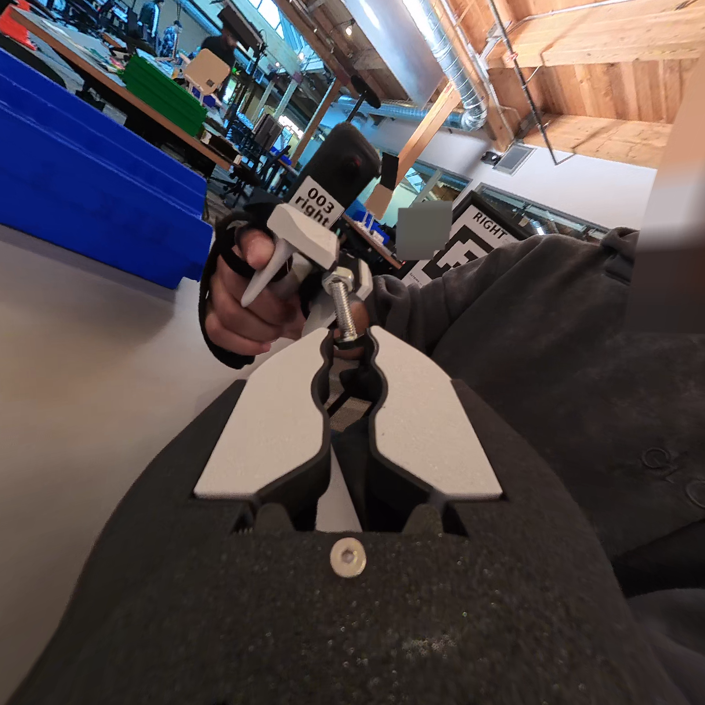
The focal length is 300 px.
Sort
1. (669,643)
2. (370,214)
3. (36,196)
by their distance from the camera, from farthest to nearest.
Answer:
(370,214)
(36,196)
(669,643)

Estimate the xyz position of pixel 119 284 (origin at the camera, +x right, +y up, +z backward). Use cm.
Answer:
(-25.4, 7.5, -32.2)

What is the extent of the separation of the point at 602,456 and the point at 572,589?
13.08 inches

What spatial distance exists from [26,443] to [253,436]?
194mm

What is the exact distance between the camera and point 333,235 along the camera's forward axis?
0.459ft

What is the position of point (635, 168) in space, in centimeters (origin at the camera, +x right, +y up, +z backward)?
(291.8, 189.7, -304.7)

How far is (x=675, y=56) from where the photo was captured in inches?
80.95

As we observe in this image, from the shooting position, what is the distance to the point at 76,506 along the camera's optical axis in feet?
0.544

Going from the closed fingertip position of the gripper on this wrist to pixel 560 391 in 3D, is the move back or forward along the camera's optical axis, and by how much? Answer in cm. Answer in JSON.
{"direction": "forward", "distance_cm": 19.8}

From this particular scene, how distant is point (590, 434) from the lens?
30.8 centimetres

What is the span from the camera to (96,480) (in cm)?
18.0

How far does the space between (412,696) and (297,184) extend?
273 millimetres

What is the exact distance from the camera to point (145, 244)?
32.9 cm

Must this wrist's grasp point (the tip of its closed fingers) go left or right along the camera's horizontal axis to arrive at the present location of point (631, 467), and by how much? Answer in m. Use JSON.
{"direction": "right", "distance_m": 0.264}

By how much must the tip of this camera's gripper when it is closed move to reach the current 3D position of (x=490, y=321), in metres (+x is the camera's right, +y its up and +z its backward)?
(0.200, 0.034, -0.283)

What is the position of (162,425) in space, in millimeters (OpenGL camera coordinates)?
(-150, -57, -234)

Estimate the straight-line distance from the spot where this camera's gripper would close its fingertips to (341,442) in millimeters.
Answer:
281

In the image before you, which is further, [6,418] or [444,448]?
[6,418]

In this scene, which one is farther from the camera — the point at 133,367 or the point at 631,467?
the point at 631,467

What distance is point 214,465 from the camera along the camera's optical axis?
68 millimetres

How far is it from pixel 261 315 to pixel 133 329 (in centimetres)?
17.2

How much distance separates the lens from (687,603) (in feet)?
0.707

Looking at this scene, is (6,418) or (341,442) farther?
(341,442)

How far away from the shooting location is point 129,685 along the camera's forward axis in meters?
0.037

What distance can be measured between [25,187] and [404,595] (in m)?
0.417

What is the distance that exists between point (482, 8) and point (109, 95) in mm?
3918

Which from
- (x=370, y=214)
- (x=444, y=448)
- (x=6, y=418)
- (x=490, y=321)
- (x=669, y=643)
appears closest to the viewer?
(x=444, y=448)
